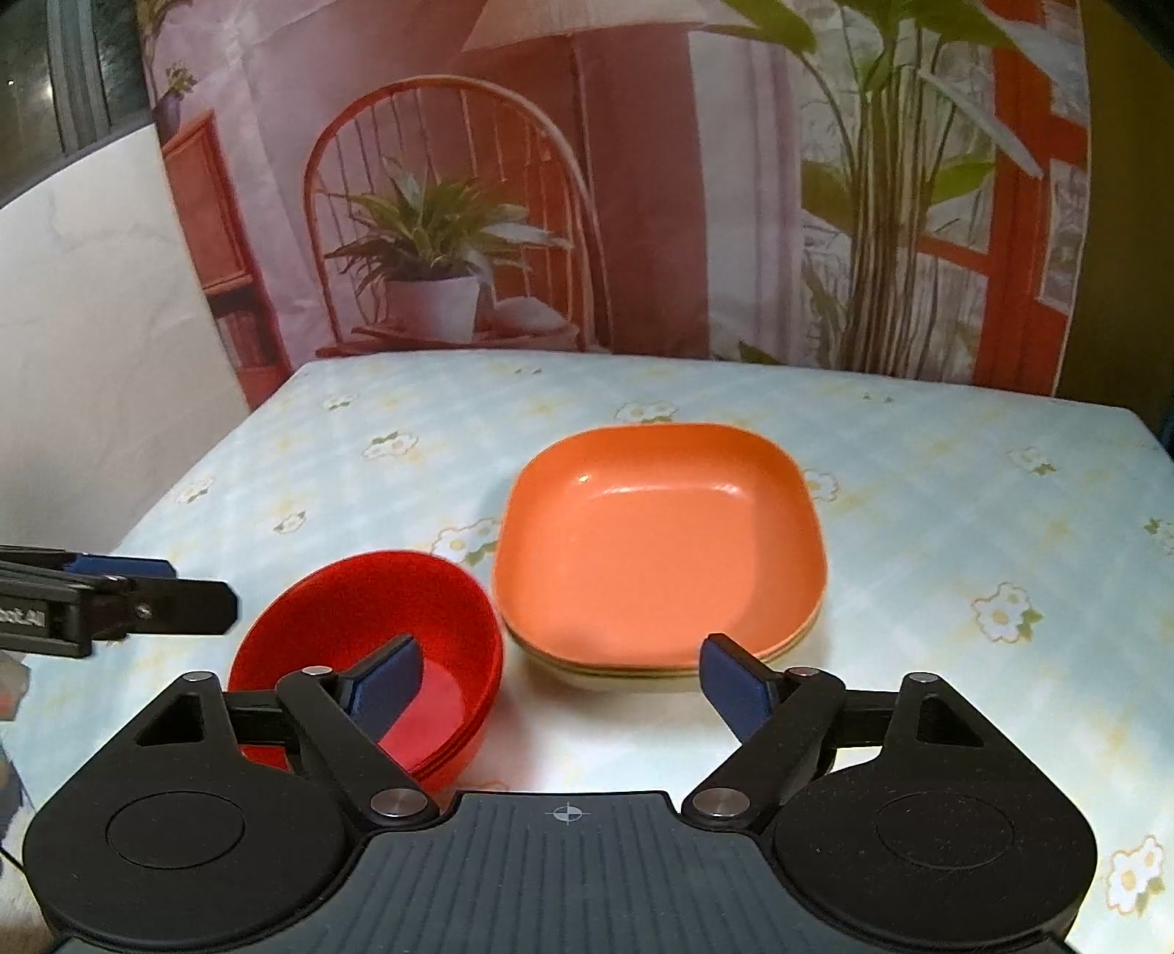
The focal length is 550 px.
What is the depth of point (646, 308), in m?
0.537
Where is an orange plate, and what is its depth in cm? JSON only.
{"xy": [646, 538], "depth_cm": 27.5}
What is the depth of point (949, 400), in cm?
36.8
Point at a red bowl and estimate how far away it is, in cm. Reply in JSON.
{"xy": [360, 601], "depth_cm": 23.4}
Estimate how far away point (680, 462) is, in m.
0.293
